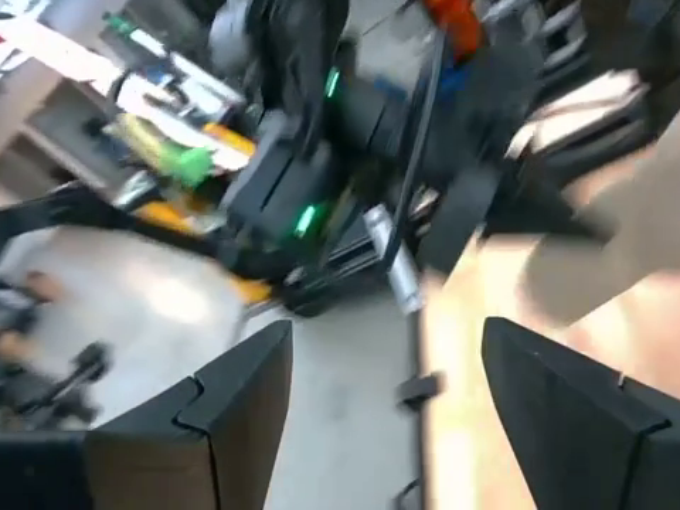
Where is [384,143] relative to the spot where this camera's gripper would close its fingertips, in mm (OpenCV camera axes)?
(17, -89, 180)

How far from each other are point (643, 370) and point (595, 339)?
0.170 ft

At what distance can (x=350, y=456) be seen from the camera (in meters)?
0.551

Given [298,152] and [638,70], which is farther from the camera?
[638,70]

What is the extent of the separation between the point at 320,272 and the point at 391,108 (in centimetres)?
52.4

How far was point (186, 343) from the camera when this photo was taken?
111.96 inches

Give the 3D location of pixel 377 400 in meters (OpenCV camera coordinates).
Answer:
(0.048, 0.185, 0.579)

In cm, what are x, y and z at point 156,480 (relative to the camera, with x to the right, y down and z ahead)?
(-1.8, 2.2, 4.4)

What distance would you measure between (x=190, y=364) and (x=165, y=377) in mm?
238

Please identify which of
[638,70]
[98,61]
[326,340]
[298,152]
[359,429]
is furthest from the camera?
[98,61]

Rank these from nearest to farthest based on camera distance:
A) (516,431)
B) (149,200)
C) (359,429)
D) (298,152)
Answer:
(516,431) < (298,152) < (359,429) < (149,200)

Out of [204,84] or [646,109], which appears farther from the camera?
[204,84]

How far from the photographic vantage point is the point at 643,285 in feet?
1.455

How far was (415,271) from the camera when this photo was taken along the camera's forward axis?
651mm

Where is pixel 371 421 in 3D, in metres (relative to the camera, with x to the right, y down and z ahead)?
(0.040, 0.207, 0.564)

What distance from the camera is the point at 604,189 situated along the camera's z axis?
1.740 ft

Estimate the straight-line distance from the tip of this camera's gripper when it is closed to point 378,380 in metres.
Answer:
0.515

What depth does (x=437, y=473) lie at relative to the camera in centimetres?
46.0

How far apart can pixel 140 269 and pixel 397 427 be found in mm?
3913

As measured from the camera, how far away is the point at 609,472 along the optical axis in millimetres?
62

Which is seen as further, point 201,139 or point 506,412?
point 201,139

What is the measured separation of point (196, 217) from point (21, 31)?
82.9cm

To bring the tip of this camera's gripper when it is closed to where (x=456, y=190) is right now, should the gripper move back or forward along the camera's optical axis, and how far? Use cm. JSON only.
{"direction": "forward", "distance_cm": 12.4}

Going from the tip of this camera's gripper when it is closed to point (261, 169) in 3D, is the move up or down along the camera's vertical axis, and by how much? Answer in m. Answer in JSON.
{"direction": "up", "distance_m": 0.071}

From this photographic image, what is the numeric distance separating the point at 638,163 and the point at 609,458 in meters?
0.590

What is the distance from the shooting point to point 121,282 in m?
3.957

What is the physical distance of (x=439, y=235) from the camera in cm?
23.8
